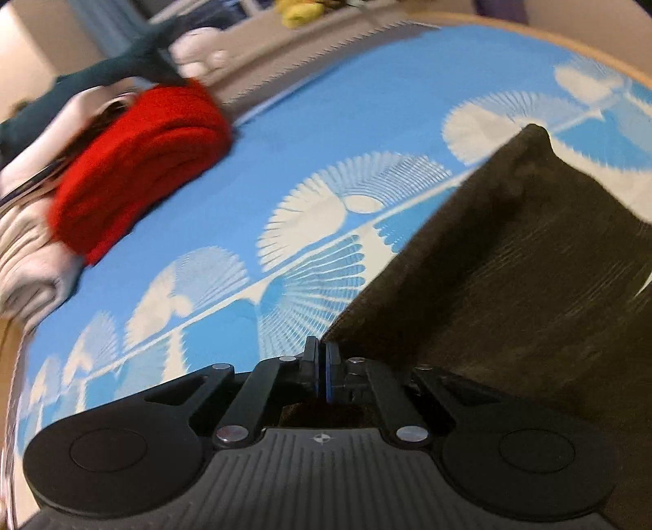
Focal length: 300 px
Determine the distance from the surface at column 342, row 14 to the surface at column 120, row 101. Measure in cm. About 84.1 cm.
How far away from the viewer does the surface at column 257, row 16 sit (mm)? Estimated at 1079 mm.
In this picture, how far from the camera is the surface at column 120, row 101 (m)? It's about 0.564 m away.
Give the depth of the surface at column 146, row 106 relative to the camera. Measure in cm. The camera is 58.7 cm from the surface at column 146, row 106.
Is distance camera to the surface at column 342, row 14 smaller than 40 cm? No
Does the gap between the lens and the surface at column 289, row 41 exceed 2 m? No
